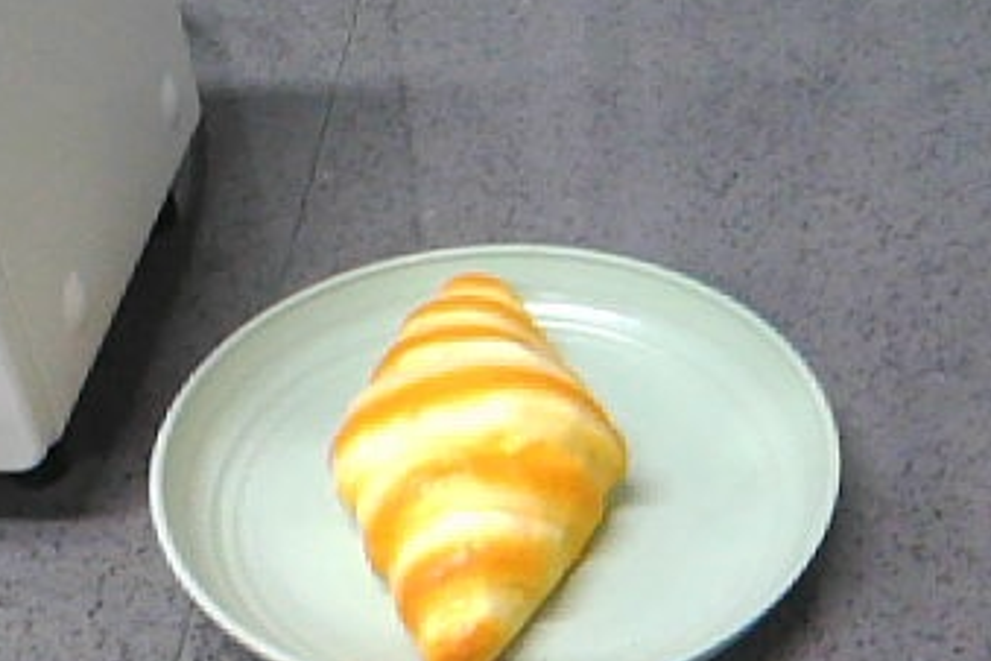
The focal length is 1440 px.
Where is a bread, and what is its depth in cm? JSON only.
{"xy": [477, 460], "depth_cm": 38.3}
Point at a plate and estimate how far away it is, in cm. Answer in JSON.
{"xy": [723, 504], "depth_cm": 42.1}
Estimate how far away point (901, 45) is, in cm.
63.6
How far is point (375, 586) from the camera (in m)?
0.407
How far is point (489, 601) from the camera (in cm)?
36.9
